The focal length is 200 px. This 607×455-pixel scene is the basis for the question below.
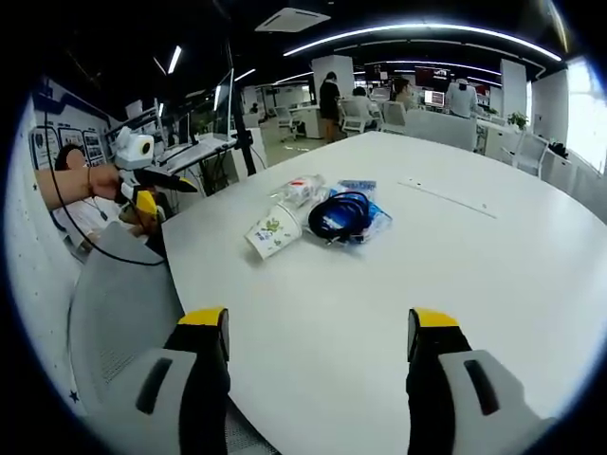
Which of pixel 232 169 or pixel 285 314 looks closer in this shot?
pixel 285 314

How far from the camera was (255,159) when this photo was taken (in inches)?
84.33

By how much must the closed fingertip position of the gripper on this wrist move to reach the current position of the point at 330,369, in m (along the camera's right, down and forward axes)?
(0.007, 0.110, 0.052)

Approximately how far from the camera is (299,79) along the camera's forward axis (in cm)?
486.3

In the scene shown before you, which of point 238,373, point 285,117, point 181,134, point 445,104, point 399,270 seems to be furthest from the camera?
point 285,117

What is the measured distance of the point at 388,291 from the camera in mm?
256

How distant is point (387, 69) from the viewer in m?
2.482

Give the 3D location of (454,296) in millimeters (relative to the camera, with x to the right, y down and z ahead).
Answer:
(202, 107, 221)

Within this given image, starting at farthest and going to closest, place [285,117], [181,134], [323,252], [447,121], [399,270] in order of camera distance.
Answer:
[285,117], [181,134], [447,121], [323,252], [399,270]

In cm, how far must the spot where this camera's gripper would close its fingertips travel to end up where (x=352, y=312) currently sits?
13.4

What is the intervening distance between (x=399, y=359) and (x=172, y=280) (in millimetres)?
427

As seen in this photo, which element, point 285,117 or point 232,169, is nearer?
point 232,169

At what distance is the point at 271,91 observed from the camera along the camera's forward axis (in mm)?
4910

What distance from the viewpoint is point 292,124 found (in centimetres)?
445.3

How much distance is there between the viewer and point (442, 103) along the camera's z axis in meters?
2.320

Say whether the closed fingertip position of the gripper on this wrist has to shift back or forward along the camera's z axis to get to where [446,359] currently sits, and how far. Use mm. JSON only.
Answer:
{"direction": "back", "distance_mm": 76}

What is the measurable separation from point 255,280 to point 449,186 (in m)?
0.542

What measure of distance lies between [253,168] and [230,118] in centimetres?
29.3

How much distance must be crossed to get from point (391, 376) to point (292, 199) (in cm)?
38.0

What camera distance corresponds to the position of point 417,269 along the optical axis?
276mm

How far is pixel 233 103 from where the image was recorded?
0.621 m

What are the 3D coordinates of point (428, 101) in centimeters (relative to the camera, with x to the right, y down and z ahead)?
(187.4, -197.2, 246.6)

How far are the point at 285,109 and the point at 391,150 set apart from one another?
14.765 feet

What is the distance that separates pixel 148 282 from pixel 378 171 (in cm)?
66.7

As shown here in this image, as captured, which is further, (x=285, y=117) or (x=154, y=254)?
(x=285, y=117)

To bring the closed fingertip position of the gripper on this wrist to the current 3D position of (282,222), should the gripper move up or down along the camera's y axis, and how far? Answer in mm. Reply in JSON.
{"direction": "up", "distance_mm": 54}

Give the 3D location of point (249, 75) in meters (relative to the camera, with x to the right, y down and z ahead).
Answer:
(-1.855, -4.231, 4.433)
